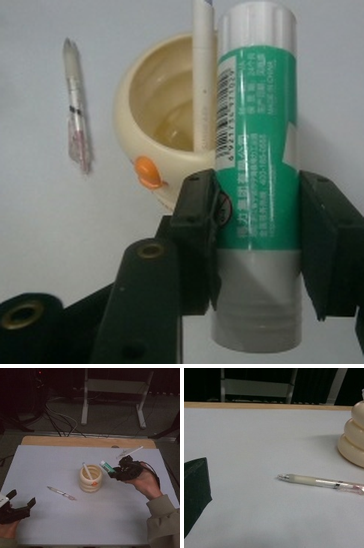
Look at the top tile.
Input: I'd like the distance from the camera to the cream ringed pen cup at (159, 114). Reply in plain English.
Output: In camera coordinates, the cream ringed pen cup at (159, 114) has a depth of 0.24m.
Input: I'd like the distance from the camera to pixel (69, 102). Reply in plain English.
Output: In camera coordinates, pixel (69, 102) has a depth of 0.32m.
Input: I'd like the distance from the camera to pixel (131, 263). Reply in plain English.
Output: In camera coordinates, pixel (131, 263) has a depth of 0.07m.
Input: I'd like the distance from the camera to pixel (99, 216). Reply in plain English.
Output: In camera coordinates, pixel (99, 216) has a depth of 0.27m.
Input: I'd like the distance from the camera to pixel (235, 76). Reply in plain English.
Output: In camera coordinates, pixel (235, 76) has a depth of 0.10m.
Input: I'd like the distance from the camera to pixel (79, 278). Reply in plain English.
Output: In camera coordinates, pixel (79, 278) has a depth of 0.25m.
